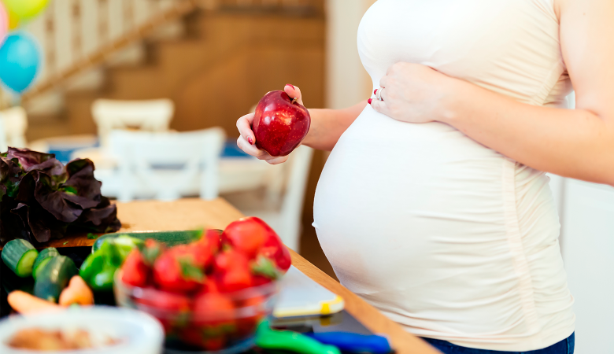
> Checking: how far is pixel (414,293) from my camera right now? [feet]
4.1
> What's the depth to the carrot @ (29,303)? [feet]
3.2
> Quick one: depth of the green bell pepper @ (103,266)? [feet]
3.4
> Nearer to camera: pixel (65,189), or pixel (431,30)?
pixel (431,30)
> depth of the zucchini @ (151,234)
[feet]
4.2
> Pixel (412,218) — depth? [feet]
4.0
> For the log: distance between the zucchini @ (151,234) and the green bell pepper @ (103,266)? [feet]
0.8
